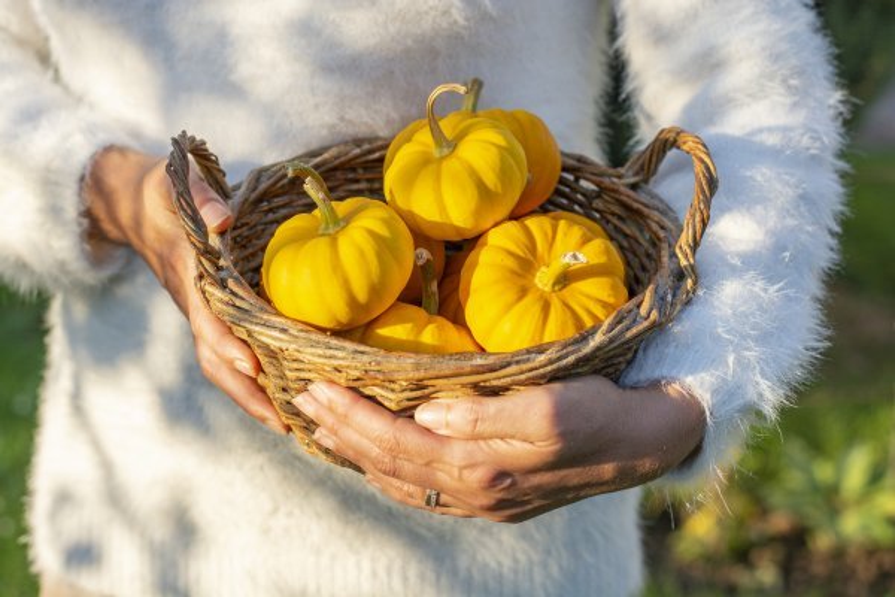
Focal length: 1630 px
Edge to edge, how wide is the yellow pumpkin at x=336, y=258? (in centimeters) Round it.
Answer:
Roughly 7 cm.
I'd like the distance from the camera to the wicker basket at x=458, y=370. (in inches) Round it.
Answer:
Roughly 29 in.
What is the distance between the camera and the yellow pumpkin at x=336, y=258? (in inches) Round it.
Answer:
Roughly 31 in.
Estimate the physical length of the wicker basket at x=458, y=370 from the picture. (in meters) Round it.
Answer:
Roughly 0.23 m.
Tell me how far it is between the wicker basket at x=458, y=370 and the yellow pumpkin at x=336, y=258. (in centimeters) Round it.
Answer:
Roughly 9 cm.
